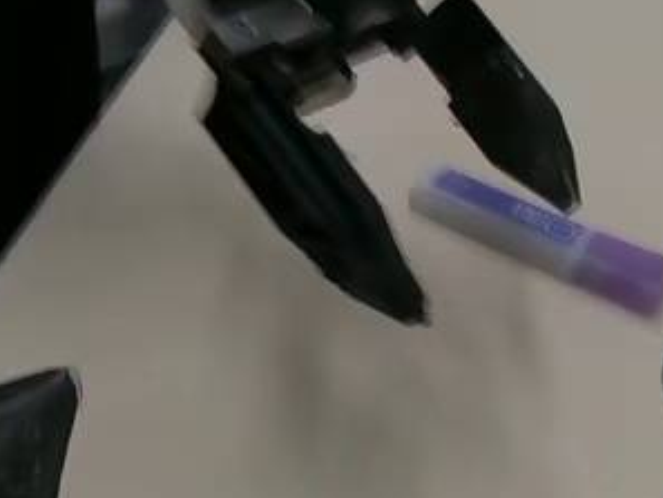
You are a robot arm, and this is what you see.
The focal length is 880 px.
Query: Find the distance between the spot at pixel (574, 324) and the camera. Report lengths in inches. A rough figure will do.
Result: 13 inches
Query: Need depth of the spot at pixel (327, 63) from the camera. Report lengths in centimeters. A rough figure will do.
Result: 24 centimeters
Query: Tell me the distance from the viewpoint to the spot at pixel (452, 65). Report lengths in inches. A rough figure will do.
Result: 10 inches
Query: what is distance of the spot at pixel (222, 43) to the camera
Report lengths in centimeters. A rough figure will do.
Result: 23 centimeters
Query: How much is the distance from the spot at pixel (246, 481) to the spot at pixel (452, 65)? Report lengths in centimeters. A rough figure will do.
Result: 14 centimeters
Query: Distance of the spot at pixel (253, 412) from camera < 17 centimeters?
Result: no
